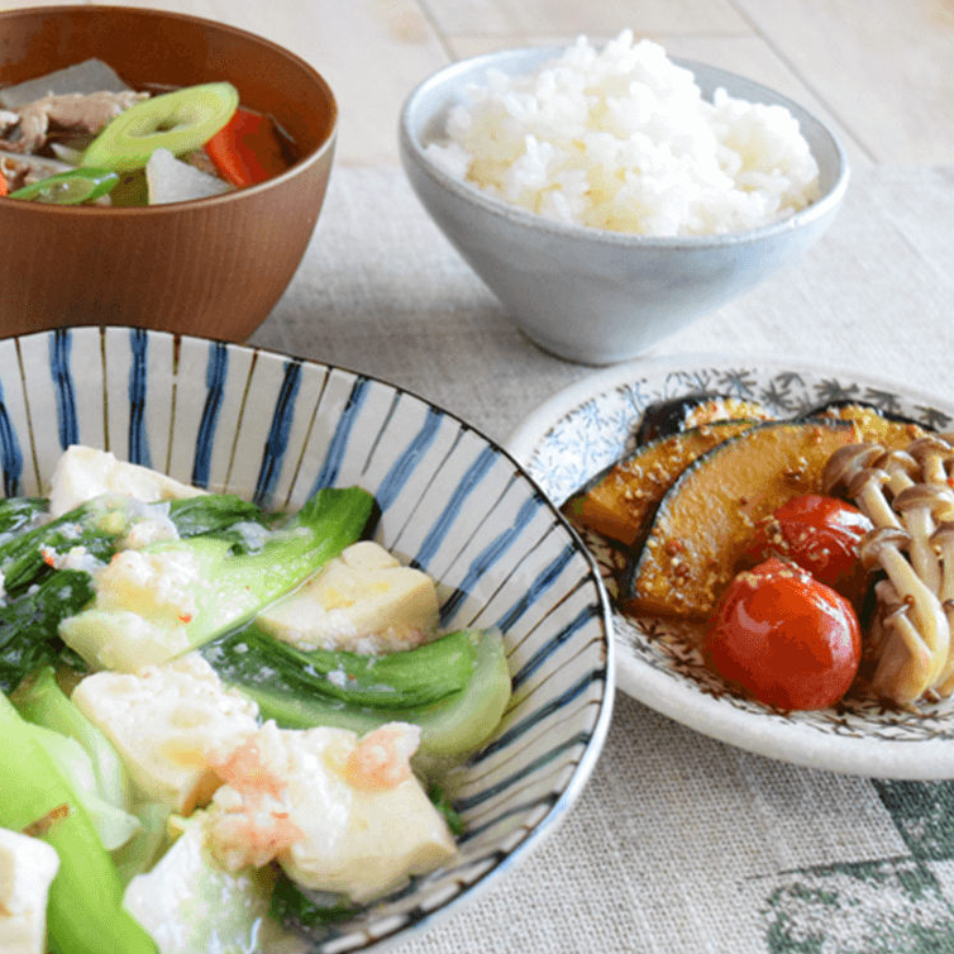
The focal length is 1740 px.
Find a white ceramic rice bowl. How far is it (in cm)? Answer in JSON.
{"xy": [590, 261], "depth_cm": 43.1}
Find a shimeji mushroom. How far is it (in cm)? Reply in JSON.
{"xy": [938, 557], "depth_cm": 37.9}
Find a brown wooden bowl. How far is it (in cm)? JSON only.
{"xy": [92, 246], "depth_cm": 39.4}
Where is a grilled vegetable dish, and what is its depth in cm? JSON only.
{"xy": [817, 547], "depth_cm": 38.3}
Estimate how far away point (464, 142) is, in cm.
48.3
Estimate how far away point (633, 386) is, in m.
0.43
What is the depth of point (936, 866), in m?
0.35
